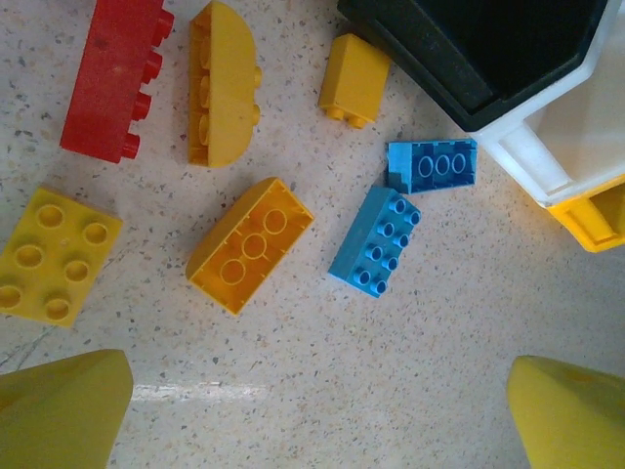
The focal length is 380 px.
Question: Ranking point (233, 443) and point (27, 283) by distance from the camera, which comes out farther? Answer in JSON.
Answer: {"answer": "point (233, 443)"}

Question: Is point (593, 423) more in the foreground than point (7, 116)? Answer in JSON.
Answer: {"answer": true}

Question: Is point (404, 434) less than 0.2 m away from where the picture was taken? Answer in JSON.
Answer: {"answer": false}

Question: In this picture, how far from the camera is point (490, 120) in meters? Answer in JSON.
Answer: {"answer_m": 0.234}

Question: What's the range from the camera to point (19, 234) in meters? Answer in JSON.
Answer: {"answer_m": 0.136}

